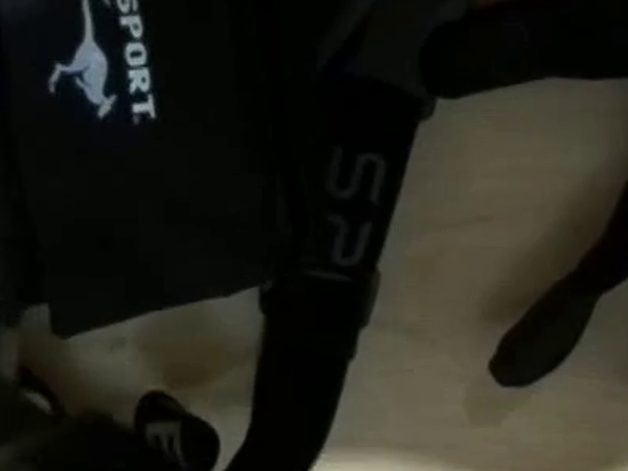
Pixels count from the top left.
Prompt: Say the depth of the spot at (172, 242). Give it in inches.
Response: Approx. 11.4 in.

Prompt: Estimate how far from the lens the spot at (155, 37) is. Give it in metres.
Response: Approx. 0.270 m.

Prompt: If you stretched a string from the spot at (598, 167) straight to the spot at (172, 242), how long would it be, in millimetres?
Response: Approx. 129 mm.

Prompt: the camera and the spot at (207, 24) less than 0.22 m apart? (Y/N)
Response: N.

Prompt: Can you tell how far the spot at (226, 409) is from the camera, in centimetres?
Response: Approx. 37.3 cm.

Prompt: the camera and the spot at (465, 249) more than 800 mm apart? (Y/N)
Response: N.

